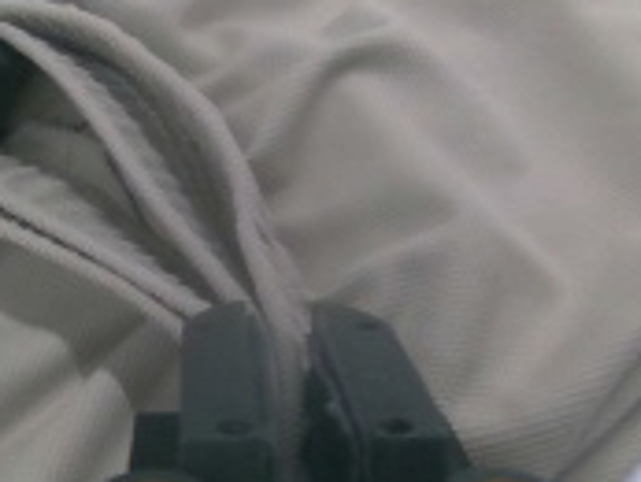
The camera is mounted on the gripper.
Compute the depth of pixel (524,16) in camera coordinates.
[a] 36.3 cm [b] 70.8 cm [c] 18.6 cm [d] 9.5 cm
c
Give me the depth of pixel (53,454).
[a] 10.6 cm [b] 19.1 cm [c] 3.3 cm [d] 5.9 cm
a
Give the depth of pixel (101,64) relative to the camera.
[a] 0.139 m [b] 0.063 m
a
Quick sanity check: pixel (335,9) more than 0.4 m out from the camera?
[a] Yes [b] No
b
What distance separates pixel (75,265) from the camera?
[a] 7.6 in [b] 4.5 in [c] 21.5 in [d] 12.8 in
b
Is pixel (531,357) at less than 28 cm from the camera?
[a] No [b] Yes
b
